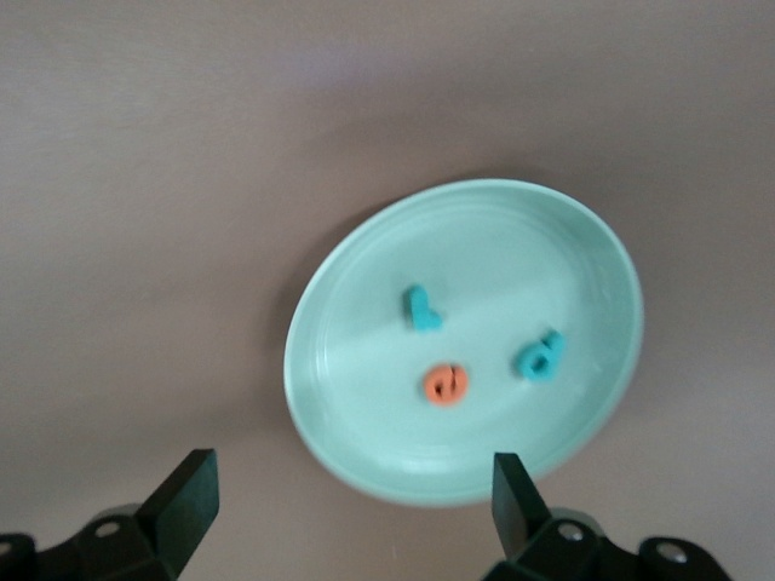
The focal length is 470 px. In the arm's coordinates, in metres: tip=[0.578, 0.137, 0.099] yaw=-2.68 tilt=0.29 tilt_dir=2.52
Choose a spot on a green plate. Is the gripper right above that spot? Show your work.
Green plate: at (363, 351)
Spot straight below the gripper: (343, 335)
Gap right in the picture: about 0.011 m
Gap up in the picture: about -0.012 m
Picture right, in the arm's axes = (cos(yaw), sin(yaw)) = (cos(-2.68), sin(-2.68)) = (-0.895, -0.445)
Picture up, in the arm's axes = (-sin(yaw), cos(yaw)) = (0.445, -0.895)
Move = gap right * picture right + gap up * picture up = 0.011 * (-0.895, -0.445) + (-0.012) * (0.445, -0.895) = (-0.015, 0.006) m
Goal = tip + move = (0.578, 0.137) + (-0.015, 0.006) = (0.563, 0.143) m
Distance to move = sqrt((-0.015)^2 + 0.006^2) = 0.016 m
Lined up (within 0.02 m)? 0.016 < 0.02, so yes
